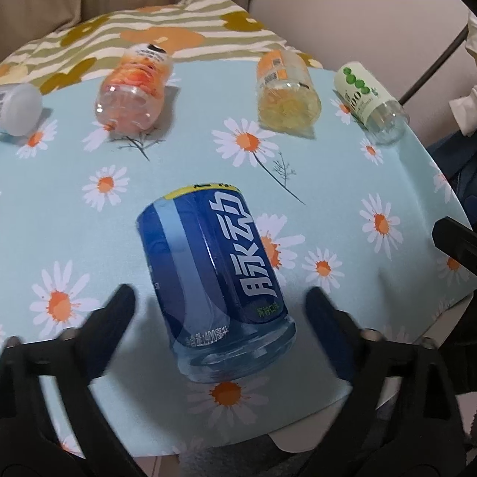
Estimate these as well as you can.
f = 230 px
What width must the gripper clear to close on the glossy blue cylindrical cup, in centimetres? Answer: I'd put it at 5.4 centimetres.
